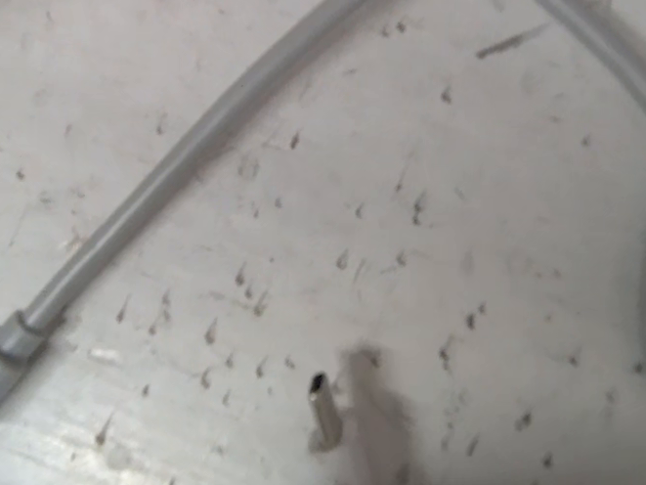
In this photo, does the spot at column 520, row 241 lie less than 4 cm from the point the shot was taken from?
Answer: no
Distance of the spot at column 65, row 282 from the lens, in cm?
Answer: The spot at column 65, row 282 lies at roughly 10.8 cm from the camera.
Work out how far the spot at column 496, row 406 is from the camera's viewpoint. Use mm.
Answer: The z-distance from the camera to the spot at column 496, row 406 is 99 mm.
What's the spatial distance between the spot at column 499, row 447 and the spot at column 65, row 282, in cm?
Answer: The real-world distance between the spot at column 499, row 447 and the spot at column 65, row 282 is approximately 7.2 cm.
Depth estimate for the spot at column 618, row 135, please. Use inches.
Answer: From where the picture was taken, the spot at column 618, row 135 is about 3.8 in away.
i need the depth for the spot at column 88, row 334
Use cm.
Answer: From the lens, the spot at column 88, row 334 is about 11.1 cm away.
